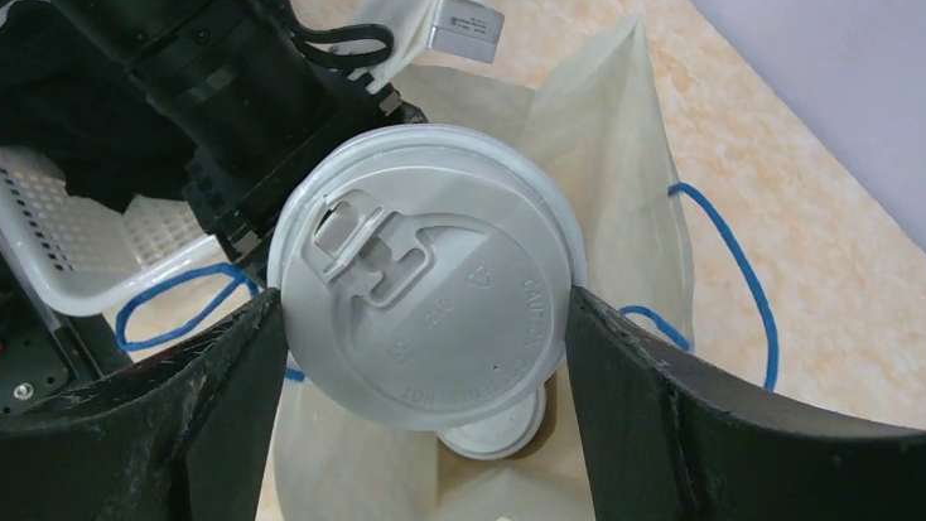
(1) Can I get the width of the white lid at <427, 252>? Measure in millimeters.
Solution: 77 millimetres
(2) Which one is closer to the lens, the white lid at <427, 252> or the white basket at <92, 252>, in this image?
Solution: the white lid
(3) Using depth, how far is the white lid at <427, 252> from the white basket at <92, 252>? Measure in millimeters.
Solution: 448 millimetres
